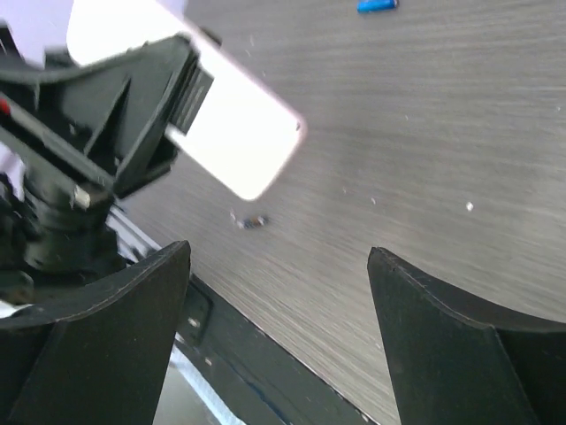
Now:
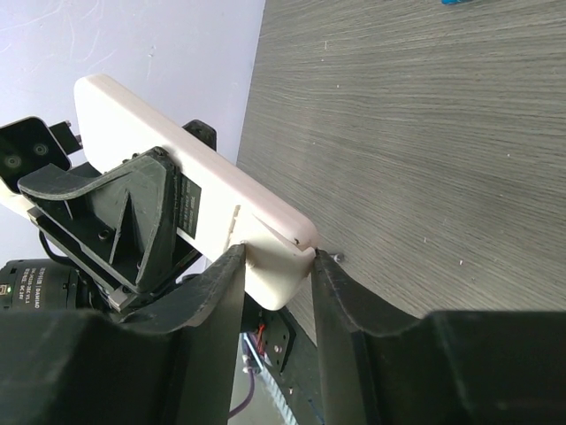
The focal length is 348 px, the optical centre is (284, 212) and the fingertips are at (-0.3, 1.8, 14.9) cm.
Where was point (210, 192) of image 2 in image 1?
[222, 82]
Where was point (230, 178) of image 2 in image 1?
[245, 71]
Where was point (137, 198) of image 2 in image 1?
[138, 85]
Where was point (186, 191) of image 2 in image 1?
[195, 82]
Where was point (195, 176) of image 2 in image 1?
[209, 67]
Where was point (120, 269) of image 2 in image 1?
[97, 161]
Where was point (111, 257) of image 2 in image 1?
[88, 148]
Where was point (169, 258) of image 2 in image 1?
[149, 157]
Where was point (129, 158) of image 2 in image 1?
[137, 46]
